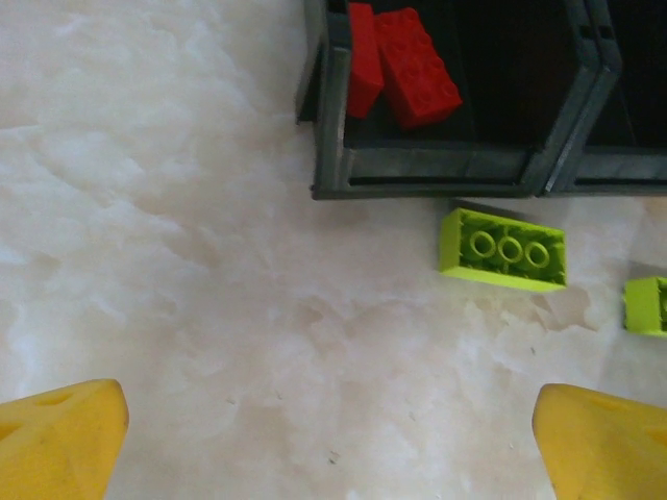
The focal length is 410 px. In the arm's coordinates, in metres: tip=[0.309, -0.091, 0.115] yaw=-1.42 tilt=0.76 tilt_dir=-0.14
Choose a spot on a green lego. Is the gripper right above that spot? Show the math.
Green lego: pixel (502, 249)
Where the gripper would land: (271, 384)
Gap right in the image ≈ 0.119 m
Gap up in the image ≈ 0.068 m
Image right, in the arm's axes = (cos(yaw), sin(yaw)) = (cos(-1.42), sin(-1.42)) = (0.150, -0.989)
Image up, in the arm's axes = (-sin(yaw), cos(yaw)) = (0.989, 0.150)
Move = gap right × image right + gap up × image up = 0.119 × (0.150, -0.989) + 0.068 × (0.989, 0.150) = (0.085, -0.107) m
Goal = tip + move = (0.309, -0.091) + (0.085, -0.107) = (0.394, -0.198) m
Distance to move = √(0.085² + (-0.107)²) = 0.137 m
Lined up (within 0.02 m)? 0.137 ≥ 0.02, so no
